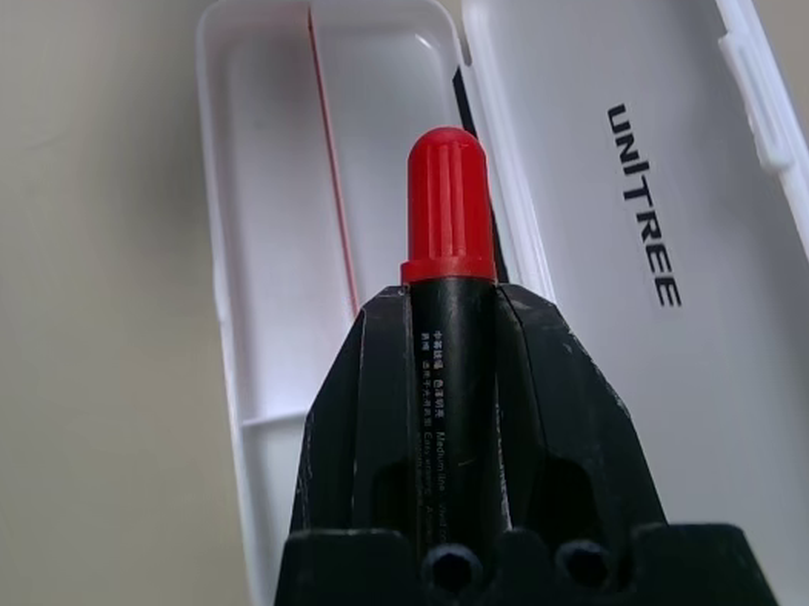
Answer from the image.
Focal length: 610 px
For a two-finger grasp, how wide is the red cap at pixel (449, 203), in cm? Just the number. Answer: 1.7
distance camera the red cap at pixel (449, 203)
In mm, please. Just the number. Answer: 124
